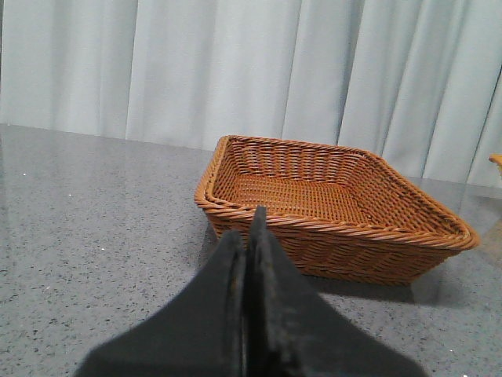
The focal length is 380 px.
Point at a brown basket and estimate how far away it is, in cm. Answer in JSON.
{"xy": [329, 207], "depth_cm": 49.7}
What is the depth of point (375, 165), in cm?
55.2
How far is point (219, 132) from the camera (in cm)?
78.5
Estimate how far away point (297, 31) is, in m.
0.728
